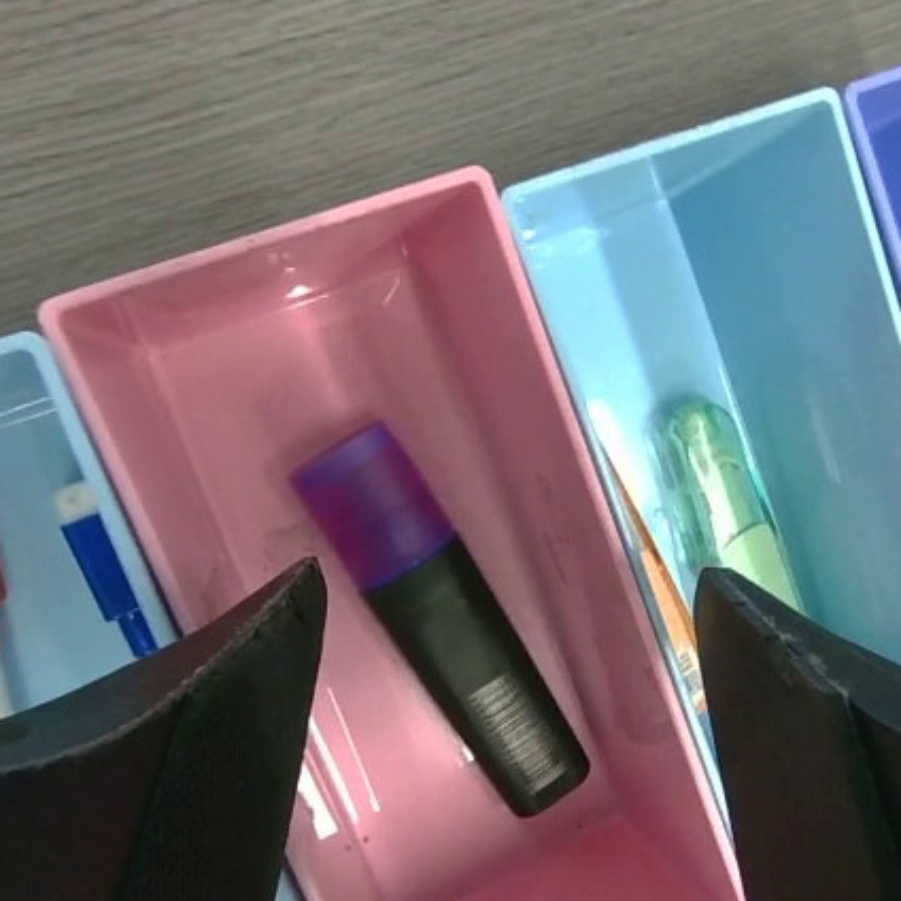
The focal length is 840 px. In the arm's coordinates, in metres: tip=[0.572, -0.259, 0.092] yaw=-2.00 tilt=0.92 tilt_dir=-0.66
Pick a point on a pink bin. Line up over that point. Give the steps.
Pink bin: pixel (217, 364)
Going straight down, the gripper lands at: (459, 554)
Gap right in the image ≈ -0.055 m
Gap up in the image ≈ 0.045 m
Image right, in the arm's axes = (cos(yaw), sin(yaw)) = (cos(-2.00), sin(-2.00)) = (-0.416, -0.909)
Image up, in the arm's axes = (-sin(yaw), cos(yaw)) = (0.909, -0.416)
Move = gap right · image right + gap up · image up = -0.055 · (-0.416, -0.909) + 0.045 · (0.909, -0.416) = (0.064, 0.031) m
New position = tip + move = (0.572, -0.259) + (0.064, 0.031) = (0.636, -0.228) m
Length of the move = √(0.064² + 0.031²) = 0.071 m
Lined up before moving (within 0.02 m)? 0.071 ≥ 0.02, so no
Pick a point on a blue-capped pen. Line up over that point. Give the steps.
Blue-capped pen: pixel (107, 598)
Going straight down, the gripper lands at: (459, 554)
Gap right in the image ≈ -0.077 m
Gap up in the image ≈ -0.008 m
Image right, in the arm's axes = (cos(yaw), sin(yaw)) = (cos(-2.00), sin(-2.00)) = (-0.416, -0.909)
Image up, in the arm's axes = (-sin(yaw), cos(yaw)) = (0.909, -0.416)
Move = gap right · image right + gap up · image up = -0.077 · (-0.416, -0.909) + (-0.008) · (0.909, -0.416) = (0.025, 0.073) m
New position = tip + move = (0.572, -0.259) + (0.025, 0.073) = (0.597, -0.186) m
Length of the move = √(0.025² + 0.073²) = 0.077 m
Lined up before moving (within 0.02 m)? 0.077 ≥ 0.02, so no
